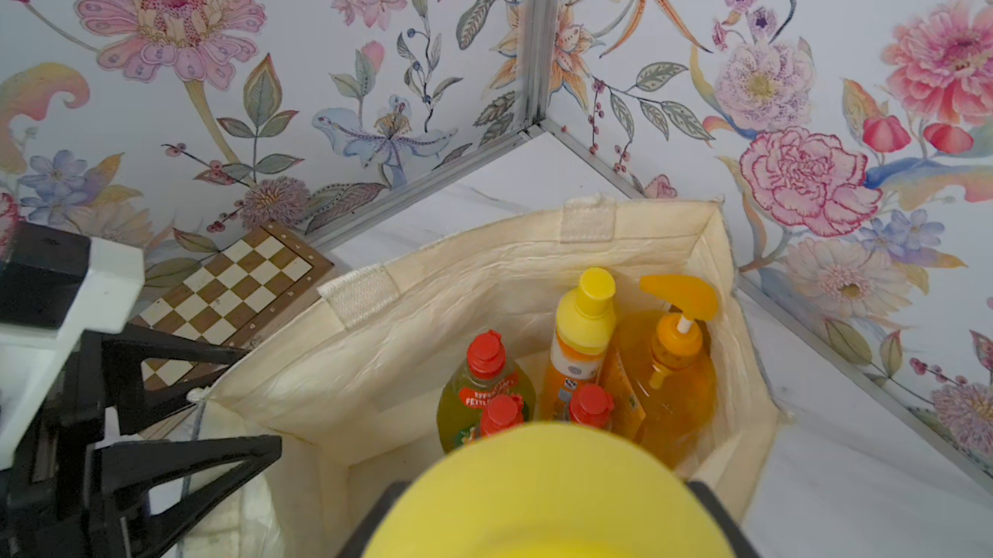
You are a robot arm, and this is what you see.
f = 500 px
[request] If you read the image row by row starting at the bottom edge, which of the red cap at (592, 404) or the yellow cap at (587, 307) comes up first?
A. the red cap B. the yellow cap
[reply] A
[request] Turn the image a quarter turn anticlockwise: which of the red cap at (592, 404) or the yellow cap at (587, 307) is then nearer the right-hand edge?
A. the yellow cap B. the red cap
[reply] B
